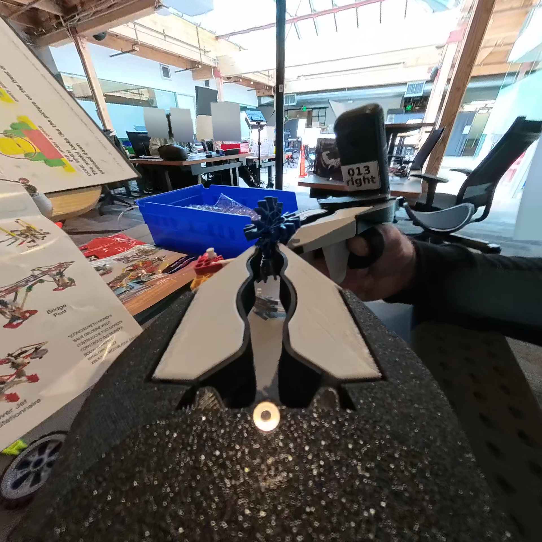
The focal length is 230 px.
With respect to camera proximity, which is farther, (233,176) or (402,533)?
(233,176)

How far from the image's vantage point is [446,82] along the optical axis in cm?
404.5

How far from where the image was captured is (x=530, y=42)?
3.584 metres

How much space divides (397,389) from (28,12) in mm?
8505

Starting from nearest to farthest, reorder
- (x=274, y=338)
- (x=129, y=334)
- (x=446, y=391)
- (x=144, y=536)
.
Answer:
(x=144, y=536)
(x=129, y=334)
(x=446, y=391)
(x=274, y=338)

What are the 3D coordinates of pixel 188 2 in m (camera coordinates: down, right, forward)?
(-3.828, -1.169, 3.240)

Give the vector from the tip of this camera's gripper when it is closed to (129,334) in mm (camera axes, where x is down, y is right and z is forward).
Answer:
(61, -102, 12)

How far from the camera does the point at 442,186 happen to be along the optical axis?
107.68 inches

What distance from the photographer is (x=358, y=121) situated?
0.214m

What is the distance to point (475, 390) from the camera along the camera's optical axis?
200mm

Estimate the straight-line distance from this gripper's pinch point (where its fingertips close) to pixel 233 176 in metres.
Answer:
3.361

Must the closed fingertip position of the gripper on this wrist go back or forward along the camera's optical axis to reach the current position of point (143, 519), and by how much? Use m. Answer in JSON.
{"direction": "back", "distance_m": 0.114}

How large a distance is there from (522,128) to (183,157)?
2.310 m

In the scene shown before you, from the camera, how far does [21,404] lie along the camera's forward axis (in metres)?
0.119

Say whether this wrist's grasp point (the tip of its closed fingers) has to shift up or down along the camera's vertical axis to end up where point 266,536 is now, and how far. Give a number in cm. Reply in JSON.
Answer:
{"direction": "down", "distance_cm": 5.8}

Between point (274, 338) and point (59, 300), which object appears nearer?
point (59, 300)

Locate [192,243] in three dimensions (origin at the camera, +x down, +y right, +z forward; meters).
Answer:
(-0.058, -0.163, 0.471)

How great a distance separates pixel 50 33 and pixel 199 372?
8.331m

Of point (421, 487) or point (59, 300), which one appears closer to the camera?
point (421, 487)

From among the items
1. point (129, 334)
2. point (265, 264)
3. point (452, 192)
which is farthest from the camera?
point (452, 192)

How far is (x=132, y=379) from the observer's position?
6.3 centimetres

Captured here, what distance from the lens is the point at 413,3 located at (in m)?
4.227

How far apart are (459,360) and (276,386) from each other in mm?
185

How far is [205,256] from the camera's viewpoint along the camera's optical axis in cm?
14.8

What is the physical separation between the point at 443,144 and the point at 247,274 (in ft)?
13.198

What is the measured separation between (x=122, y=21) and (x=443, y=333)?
6662mm

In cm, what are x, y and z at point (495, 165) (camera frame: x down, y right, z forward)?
(-66.3, 141.0, 142.6)
